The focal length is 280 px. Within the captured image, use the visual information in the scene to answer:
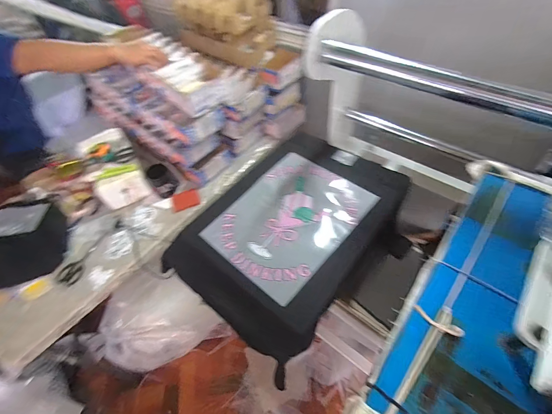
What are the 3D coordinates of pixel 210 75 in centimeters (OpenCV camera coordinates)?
(-22.4, -45.2, 94.8)

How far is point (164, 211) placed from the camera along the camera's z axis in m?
0.929

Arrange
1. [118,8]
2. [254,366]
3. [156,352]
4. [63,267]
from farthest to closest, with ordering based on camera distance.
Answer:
[118,8], [254,366], [156,352], [63,267]

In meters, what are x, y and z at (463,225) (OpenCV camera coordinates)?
(0.369, 0.036, 0.543)

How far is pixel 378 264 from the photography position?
73.4 cm

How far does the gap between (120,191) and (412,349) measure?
93.2 centimetres

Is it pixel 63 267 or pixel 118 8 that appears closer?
pixel 63 267

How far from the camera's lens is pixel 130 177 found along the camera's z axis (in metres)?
0.921

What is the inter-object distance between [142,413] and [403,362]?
1.381 metres

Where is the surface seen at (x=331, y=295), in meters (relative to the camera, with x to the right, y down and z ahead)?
(0.125, 0.197, 0.618)

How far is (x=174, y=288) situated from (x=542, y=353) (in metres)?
0.981

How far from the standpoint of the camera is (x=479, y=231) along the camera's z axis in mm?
523

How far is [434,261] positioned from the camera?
1.673 feet

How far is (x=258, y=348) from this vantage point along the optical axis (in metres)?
0.613

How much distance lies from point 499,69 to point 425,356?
80.8 cm

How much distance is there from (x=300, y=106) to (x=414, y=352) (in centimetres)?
96.5

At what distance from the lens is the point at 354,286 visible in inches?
27.03

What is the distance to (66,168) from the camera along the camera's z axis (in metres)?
1.008

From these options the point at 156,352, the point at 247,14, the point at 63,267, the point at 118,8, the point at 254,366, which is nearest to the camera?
the point at 63,267

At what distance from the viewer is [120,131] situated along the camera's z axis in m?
1.003

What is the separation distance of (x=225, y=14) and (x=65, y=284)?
3.320 feet

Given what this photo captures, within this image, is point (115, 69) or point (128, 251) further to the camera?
point (115, 69)

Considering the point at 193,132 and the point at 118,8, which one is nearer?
the point at 193,132
